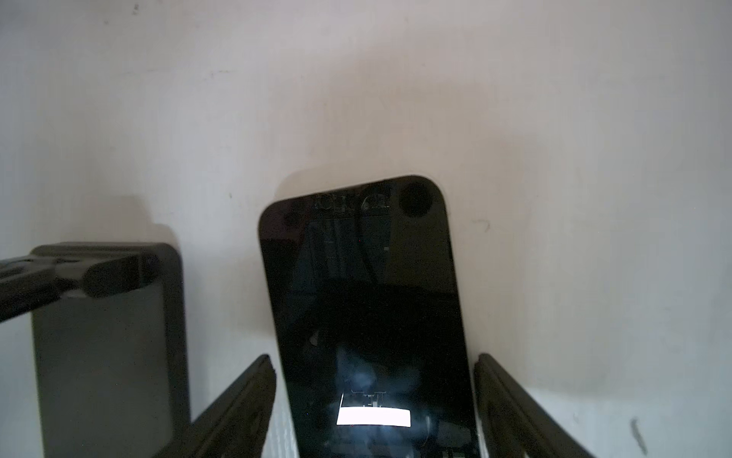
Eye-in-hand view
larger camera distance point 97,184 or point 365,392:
Point 97,184
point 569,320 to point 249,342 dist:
0.126 metres
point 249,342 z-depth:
0.110 metres
